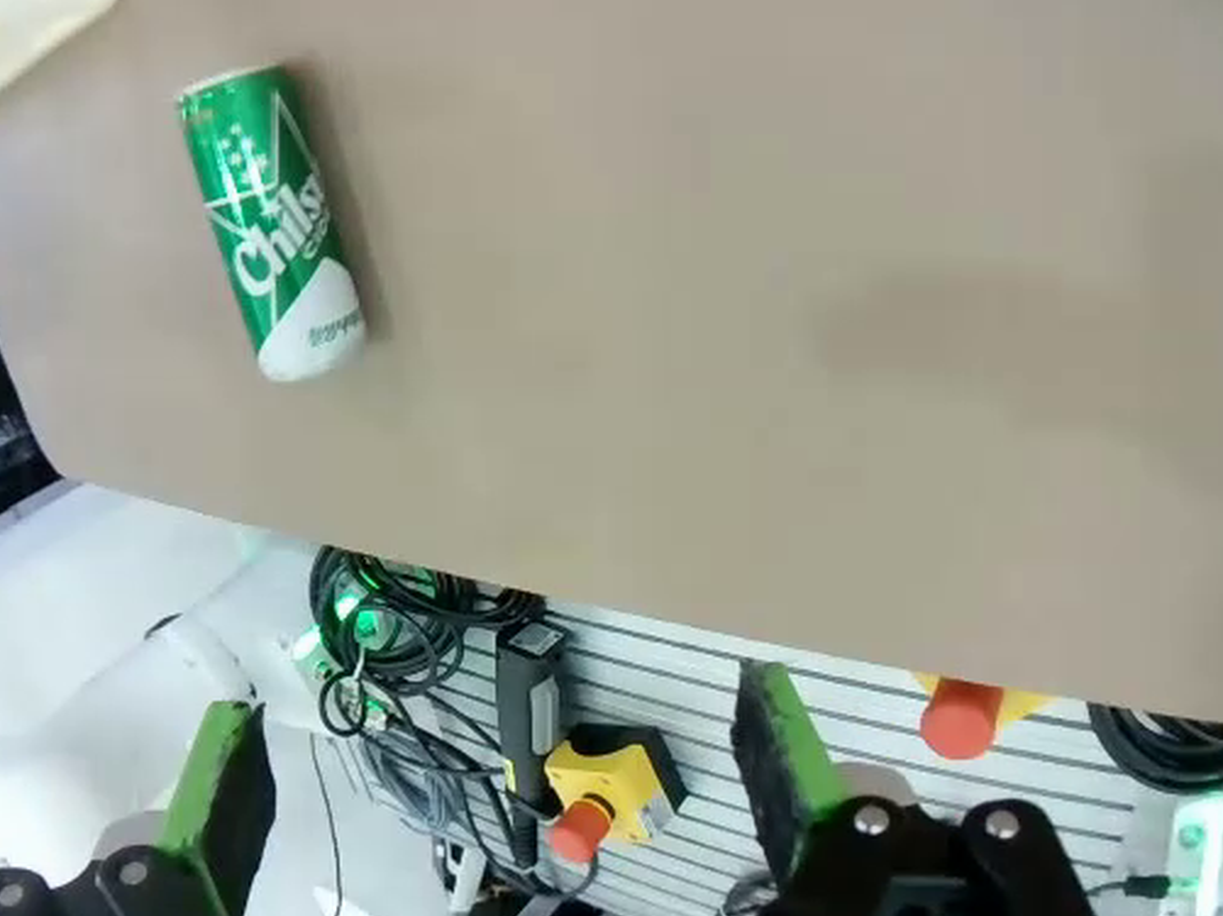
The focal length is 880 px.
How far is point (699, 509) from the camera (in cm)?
33.9
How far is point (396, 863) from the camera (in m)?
0.97
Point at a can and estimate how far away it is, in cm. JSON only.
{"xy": [272, 223], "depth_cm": 35.0}
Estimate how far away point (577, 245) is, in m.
0.31
